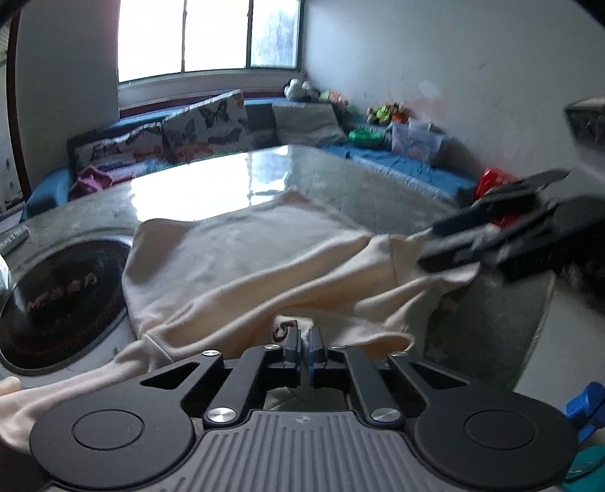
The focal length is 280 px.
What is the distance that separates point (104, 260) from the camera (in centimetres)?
29.0

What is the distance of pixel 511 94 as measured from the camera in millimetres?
1222

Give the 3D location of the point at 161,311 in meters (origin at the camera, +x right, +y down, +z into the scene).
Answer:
(-0.128, 0.043, 0.223)

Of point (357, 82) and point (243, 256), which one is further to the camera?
point (357, 82)

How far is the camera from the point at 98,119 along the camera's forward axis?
1.29 metres

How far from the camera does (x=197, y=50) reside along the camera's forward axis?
1958 mm

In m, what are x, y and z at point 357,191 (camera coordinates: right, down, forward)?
(0.095, -0.131, 0.489)

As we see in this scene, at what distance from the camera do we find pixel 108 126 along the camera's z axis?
4.433 ft

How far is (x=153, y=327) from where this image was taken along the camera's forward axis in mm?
203

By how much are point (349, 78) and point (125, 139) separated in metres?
2.07

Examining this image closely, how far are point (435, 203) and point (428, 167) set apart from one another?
1.54 m

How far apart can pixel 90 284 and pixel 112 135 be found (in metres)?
1.72

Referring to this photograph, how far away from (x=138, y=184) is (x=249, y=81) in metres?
2.52

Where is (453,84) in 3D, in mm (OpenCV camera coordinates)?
(1109, -1331, 1536)

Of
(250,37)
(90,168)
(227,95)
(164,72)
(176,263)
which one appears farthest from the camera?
(250,37)

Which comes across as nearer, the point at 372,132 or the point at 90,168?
the point at 90,168

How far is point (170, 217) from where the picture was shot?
1.246ft

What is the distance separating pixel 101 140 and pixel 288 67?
7.317 ft

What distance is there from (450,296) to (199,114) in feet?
6.25

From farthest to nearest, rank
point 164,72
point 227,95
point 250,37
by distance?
1. point 250,37
2. point 164,72
3. point 227,95

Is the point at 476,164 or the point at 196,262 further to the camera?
the point at 476,164

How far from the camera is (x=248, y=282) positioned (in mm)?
249

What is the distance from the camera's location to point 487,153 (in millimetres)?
1576
